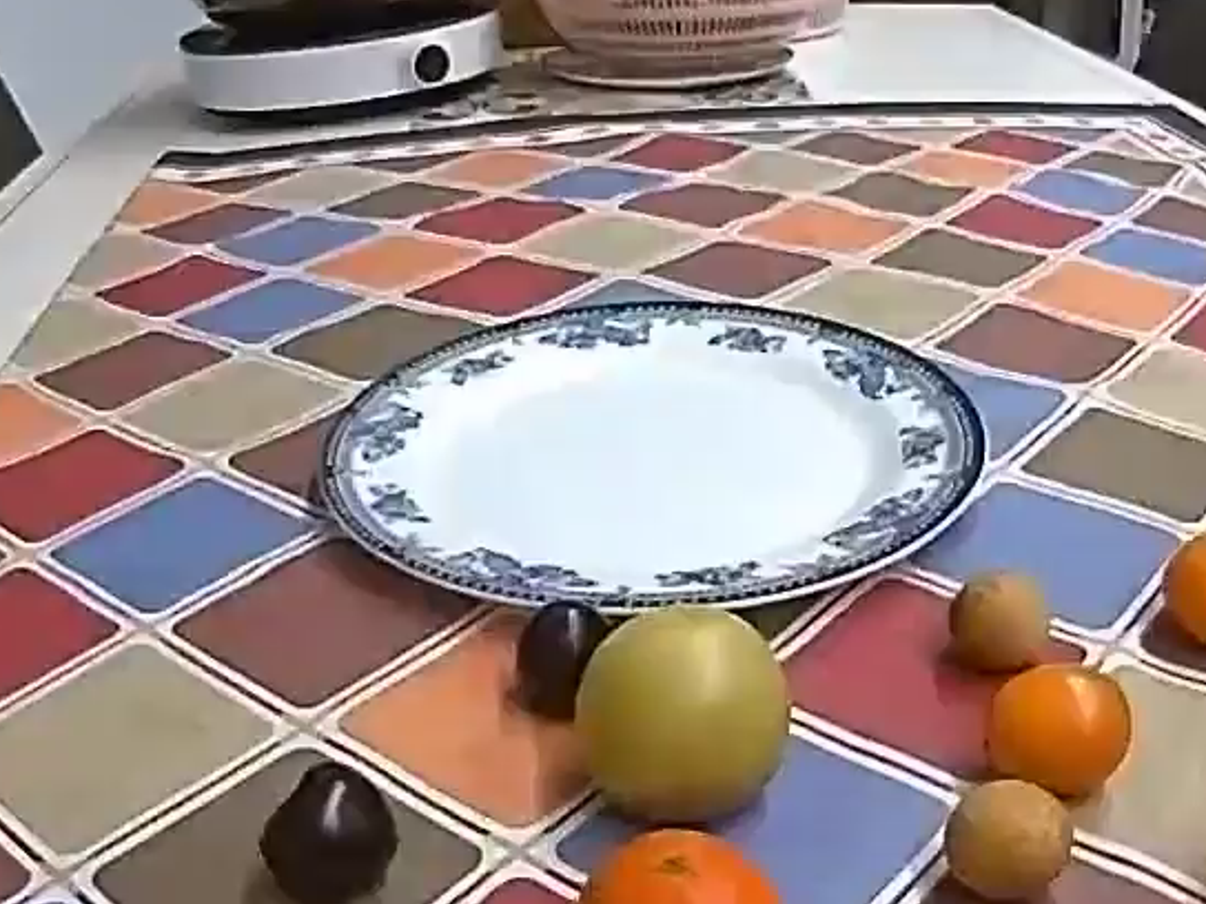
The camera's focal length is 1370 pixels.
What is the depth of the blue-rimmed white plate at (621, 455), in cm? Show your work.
Actual size ~ 21.7 cm
Edge pixels: (323, 470), (985, 438)
Apparent size = sqrt((985 - 323)**2 + (470 - 438)**2) = 663 px
Depth = focal length * actual size / apparent size = 1370 * 21.7 / 663 = 44.8 cm
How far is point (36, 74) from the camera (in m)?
2.03
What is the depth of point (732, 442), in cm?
46.0
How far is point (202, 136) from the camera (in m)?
0.96
